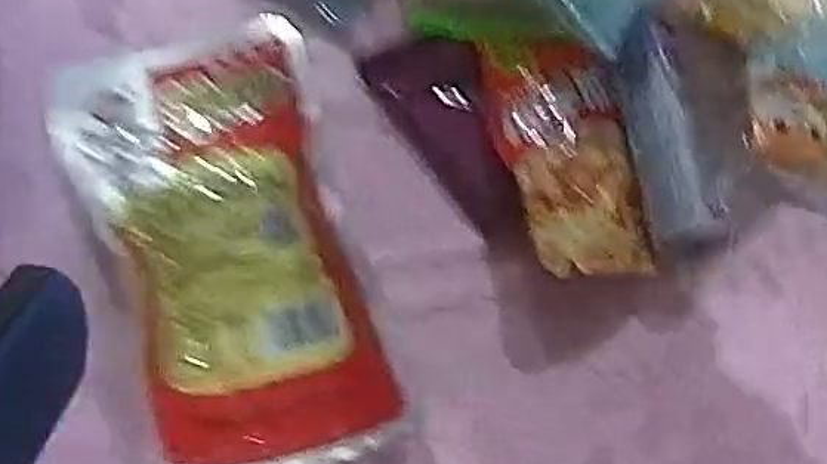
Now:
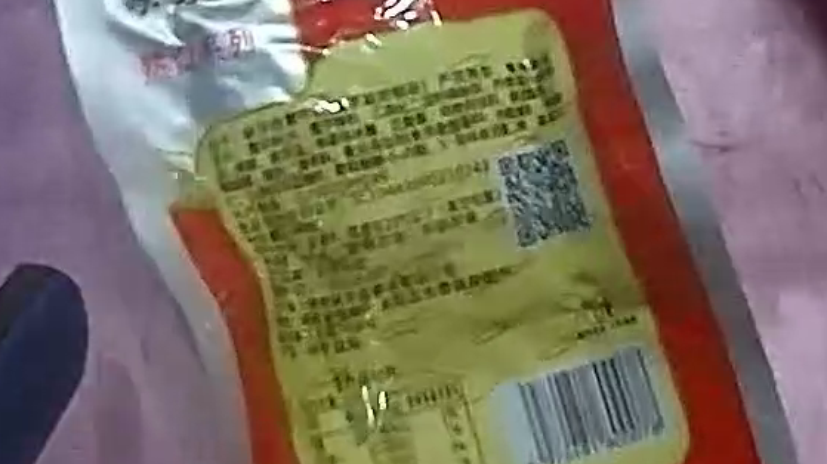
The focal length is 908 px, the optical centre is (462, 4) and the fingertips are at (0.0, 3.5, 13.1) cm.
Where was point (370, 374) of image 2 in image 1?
[198, 305]
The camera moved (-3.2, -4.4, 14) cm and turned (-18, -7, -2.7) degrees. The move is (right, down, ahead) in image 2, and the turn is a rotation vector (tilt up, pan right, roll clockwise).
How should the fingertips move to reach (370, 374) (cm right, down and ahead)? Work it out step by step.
Same point in image 1: (198, 305)
Lens distortion: large, but it has little effect on this depth
Without the rotation = (198, 305) rotated by (18, 7, 2.7) degrees = (319, -4)
Shift in y = -4 - 374 = -378 px
Pixels from centre = -4 - 4 = -8 px
Depth = (focal length * move down - pixels from centre * move ahead) / shift = (908 * (-4.4) - (-8) * 14) / (-378) = (-3995.2 - (-112)) / (-378) = -3883.2 / (-378) = 10.3 cm
Right of the camera ~ -1.1 cm
Down from the camera ~ 4.5 cm
From the fingertips = (right, down, depth) - fingertips = (-1.1, 4.5, 10.3) - (0.0, 3.5, 13.1) = (-1.1, 1.0, -2.8) cm
Between the fingers? maybe
